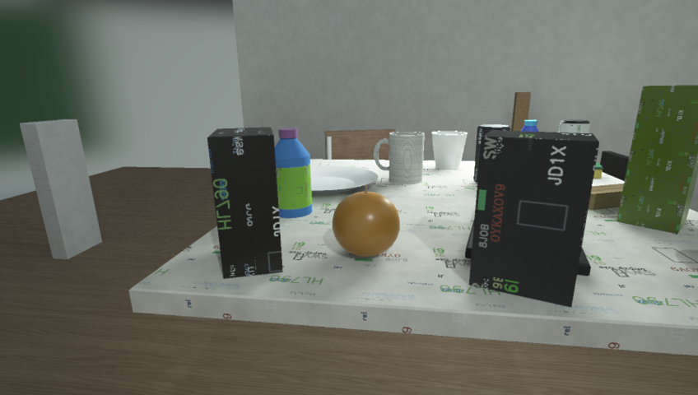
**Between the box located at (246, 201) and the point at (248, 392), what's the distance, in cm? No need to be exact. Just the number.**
126

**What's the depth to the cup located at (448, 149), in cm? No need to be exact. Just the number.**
93

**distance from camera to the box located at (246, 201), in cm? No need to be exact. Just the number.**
40

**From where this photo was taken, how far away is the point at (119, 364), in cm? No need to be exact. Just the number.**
155

